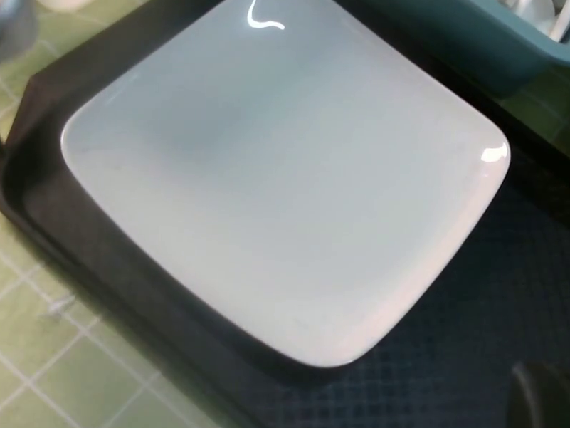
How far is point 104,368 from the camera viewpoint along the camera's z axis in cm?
36.8

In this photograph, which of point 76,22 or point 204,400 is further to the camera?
point 76,22

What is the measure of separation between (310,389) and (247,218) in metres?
0.115

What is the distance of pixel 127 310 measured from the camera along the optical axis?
1.247 feet

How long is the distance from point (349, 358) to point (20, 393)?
17.8cm

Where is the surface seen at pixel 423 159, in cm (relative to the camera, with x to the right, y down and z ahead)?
(9.7, -3.9, 44.9)

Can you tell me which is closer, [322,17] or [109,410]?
[109,410]

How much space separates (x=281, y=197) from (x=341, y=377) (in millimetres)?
123

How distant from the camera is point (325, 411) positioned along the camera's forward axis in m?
0.366

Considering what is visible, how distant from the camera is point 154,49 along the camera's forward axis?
1.484ft

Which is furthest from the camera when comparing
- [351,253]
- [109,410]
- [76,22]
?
[76,22]

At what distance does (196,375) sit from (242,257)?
0.078m

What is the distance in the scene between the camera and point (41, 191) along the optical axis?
41.2 centimetres

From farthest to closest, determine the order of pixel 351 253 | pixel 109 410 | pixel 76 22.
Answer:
pixel 76 22 > pixel 351 253 > pixel 109 410

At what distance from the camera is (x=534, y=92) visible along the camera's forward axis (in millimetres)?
502

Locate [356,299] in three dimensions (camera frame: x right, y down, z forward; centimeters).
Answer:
(4.4, 5.3, 39.6)

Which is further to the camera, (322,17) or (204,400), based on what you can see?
(322,17)

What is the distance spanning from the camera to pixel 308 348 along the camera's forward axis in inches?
14.52

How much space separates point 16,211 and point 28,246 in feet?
0.070

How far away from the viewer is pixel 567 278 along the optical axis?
0.426 meters

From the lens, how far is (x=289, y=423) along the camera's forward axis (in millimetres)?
361

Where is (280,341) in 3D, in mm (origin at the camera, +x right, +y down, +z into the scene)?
(-3, 74, 373)

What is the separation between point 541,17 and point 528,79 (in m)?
0.050
